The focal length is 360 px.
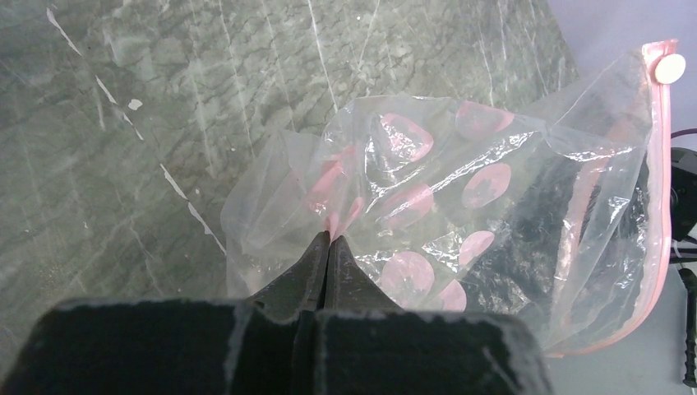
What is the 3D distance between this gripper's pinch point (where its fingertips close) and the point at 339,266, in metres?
0.046

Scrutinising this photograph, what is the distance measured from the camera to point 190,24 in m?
0.231

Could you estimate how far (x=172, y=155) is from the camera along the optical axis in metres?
0.212

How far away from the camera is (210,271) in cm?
21.3

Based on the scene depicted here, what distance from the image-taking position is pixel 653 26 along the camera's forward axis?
49.0 centimetres

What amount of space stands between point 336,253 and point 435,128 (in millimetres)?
111

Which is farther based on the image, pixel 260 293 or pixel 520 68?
pixel 520 68

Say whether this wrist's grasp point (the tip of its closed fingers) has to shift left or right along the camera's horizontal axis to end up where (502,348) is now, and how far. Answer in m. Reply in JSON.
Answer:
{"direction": "right", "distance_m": 0.020}

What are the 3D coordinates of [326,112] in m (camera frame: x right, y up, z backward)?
(-0.016, 0.069, -0.279)

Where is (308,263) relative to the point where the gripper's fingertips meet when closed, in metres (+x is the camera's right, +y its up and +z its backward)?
(-0.006, -0.002, 0.043)

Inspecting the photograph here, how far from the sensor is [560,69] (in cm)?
52.2

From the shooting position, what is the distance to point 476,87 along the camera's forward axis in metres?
0.395

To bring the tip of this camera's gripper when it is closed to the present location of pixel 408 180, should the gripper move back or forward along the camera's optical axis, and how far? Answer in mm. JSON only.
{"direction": "forward", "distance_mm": 37}

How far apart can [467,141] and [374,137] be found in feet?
0.187

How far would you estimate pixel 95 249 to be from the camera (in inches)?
7.26

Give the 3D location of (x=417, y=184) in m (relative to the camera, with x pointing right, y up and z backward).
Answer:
(0.037, 0.008, -0.188)

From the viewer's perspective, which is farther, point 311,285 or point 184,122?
point 184,122

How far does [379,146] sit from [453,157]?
0.148 ft

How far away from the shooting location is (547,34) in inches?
20.38

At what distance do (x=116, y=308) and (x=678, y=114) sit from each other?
2.406ft

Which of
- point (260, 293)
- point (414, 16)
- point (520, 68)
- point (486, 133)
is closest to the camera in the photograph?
point (260, 293)

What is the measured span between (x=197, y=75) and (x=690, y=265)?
2.906ft

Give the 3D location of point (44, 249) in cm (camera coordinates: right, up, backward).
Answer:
(-14.9, -2.5, -17.3)

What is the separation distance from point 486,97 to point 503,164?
230 millimetres

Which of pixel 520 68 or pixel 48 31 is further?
pixel 520 68

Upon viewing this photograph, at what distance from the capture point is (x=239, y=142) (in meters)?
0.236

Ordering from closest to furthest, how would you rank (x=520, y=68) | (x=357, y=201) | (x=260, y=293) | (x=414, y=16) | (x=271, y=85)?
(x=260, y=293)
(x=357, y=201)
(x=271, y=85)
(x=414, y=16)
(x=520, y=68)
